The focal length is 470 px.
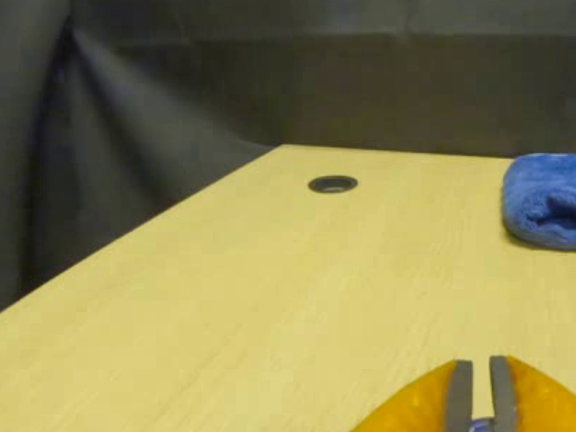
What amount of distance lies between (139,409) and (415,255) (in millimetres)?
255

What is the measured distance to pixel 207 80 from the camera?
0.684 metres

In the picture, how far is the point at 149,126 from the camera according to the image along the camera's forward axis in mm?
735

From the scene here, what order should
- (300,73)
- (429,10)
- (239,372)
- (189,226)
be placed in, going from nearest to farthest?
(239,372) < (189,226) < (429,10) < (300,73)

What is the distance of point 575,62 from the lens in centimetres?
46.4

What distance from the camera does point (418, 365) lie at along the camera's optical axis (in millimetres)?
243

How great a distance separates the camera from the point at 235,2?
0.604 metres

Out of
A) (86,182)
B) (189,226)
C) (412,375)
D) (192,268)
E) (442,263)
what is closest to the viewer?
(412,375)

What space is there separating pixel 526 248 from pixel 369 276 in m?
0.141

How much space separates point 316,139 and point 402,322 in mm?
448

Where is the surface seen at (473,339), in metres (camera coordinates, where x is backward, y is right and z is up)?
(-0.254, 0.107, -0.089)

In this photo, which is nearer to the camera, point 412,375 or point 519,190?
point 412,375

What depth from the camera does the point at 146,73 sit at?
701 mm

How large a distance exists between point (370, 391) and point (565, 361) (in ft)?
0.373

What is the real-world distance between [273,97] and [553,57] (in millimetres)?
404

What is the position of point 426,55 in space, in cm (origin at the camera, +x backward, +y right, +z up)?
(-54.5, 17.2, 24.0)

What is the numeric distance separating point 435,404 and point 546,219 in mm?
313

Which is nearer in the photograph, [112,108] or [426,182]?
[426,182]

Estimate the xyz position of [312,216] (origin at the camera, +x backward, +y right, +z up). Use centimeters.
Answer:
(-46.3, 2.4, -0.1)

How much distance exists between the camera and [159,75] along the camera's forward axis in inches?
27.47

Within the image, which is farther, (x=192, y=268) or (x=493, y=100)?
(x=493, y=100)

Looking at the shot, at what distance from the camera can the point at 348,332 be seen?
283 mm

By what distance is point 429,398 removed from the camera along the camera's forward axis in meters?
0.106
